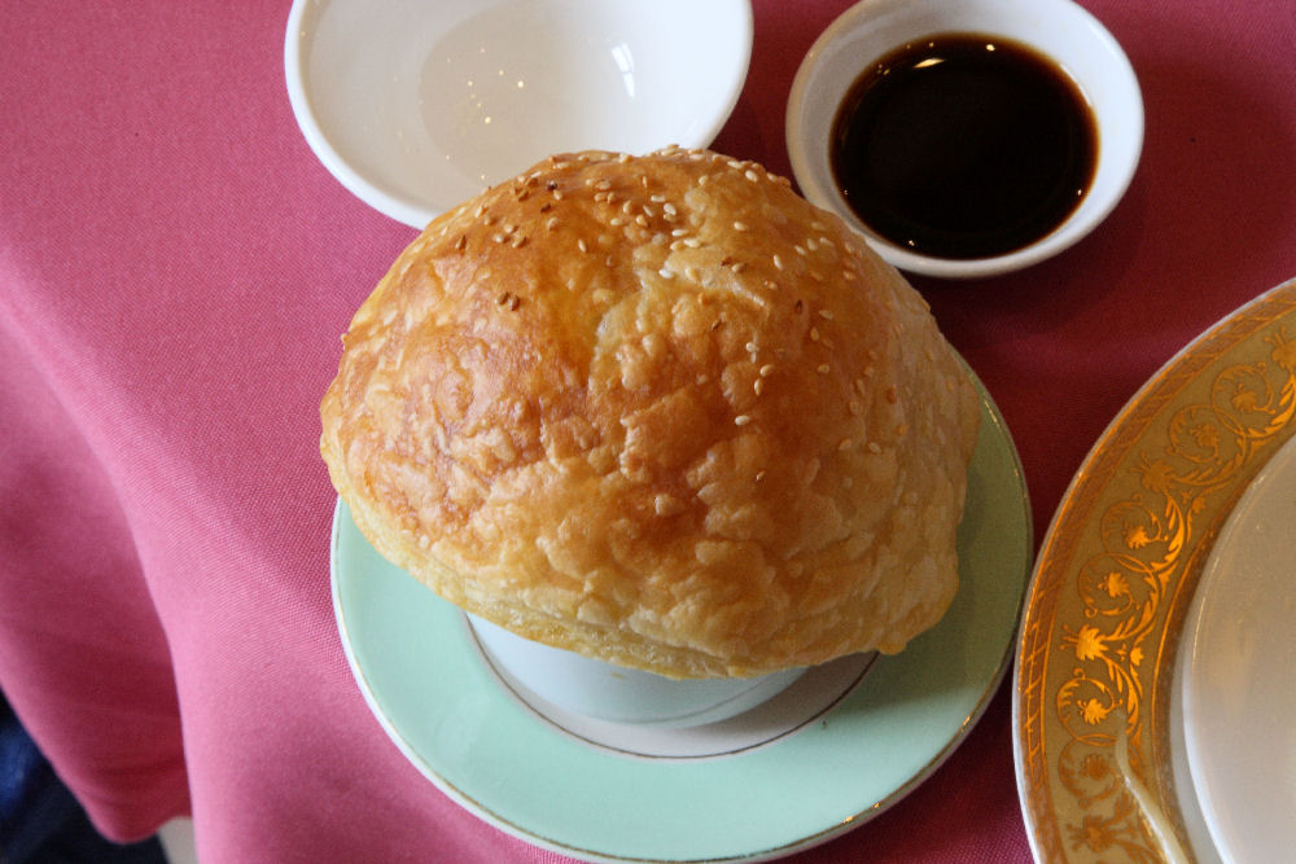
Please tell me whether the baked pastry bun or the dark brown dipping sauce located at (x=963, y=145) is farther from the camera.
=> dark brown dipping sauce
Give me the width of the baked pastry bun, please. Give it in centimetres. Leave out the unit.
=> 11
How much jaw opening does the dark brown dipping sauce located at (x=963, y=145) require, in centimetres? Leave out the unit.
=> 6
